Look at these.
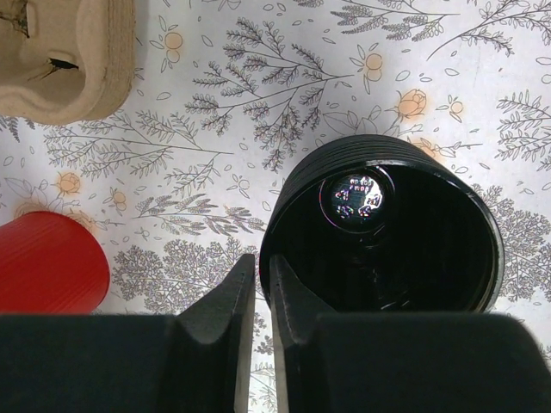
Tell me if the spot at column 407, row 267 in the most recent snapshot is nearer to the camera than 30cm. Yes
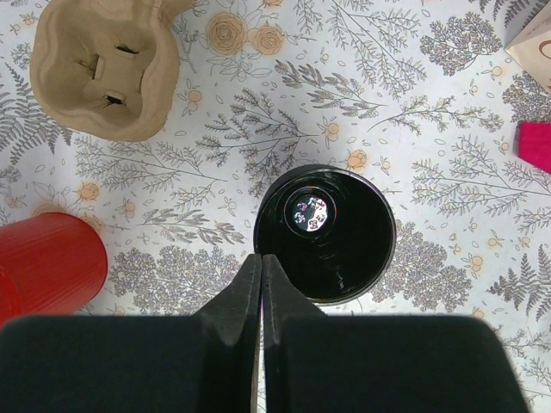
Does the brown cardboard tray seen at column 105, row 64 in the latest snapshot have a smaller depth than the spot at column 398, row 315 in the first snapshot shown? No
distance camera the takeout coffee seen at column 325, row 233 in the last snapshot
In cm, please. 31.1cm
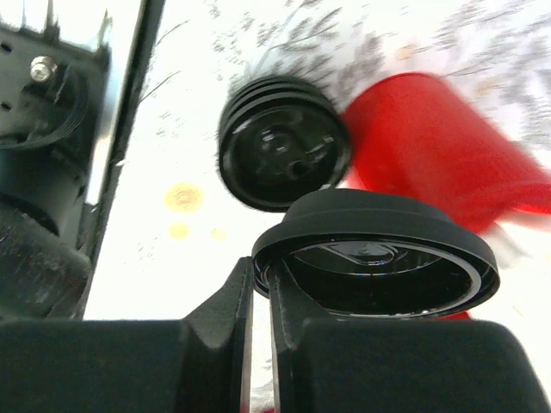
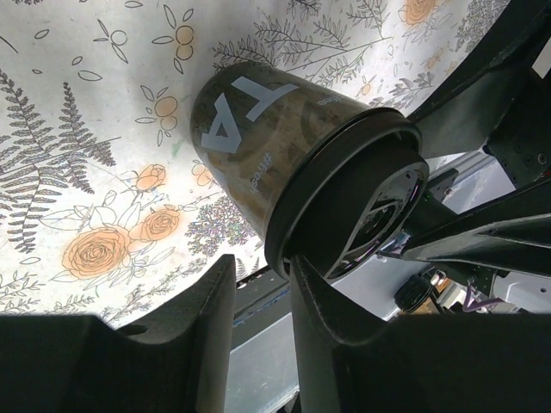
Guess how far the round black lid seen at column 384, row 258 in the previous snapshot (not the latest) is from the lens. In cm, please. 16.0cm
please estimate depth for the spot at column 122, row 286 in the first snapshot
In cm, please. 33.2cm
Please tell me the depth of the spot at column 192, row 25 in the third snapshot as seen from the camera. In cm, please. 23.1cm
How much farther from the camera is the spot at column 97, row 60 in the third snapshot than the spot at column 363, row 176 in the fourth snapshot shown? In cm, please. 9.9cm
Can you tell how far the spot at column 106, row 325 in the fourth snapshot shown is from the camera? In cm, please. 3.8cm
